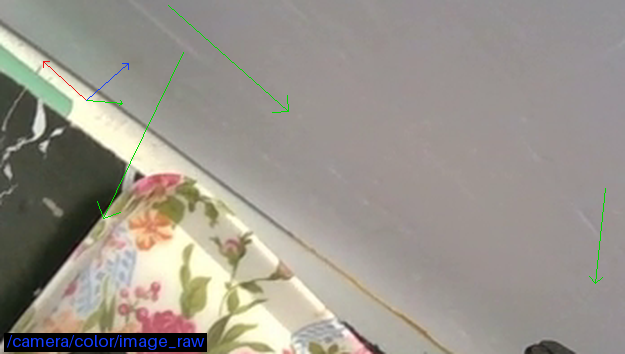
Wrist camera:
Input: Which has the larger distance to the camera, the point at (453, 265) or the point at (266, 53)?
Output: the point at (453, 265)
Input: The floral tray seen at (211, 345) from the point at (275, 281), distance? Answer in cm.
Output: about 3.2 cm
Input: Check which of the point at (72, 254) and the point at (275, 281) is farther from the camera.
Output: the point at (275, 281)
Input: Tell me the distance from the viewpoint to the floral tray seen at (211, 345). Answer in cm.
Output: about 26.4 cm
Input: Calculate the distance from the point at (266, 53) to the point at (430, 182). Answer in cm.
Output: about 7.1 cm
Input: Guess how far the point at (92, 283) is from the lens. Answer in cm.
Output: about 24.1 cm
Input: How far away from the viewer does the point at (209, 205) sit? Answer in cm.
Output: about 25.9 cm
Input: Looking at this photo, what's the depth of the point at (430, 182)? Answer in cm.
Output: about 26.1 cm
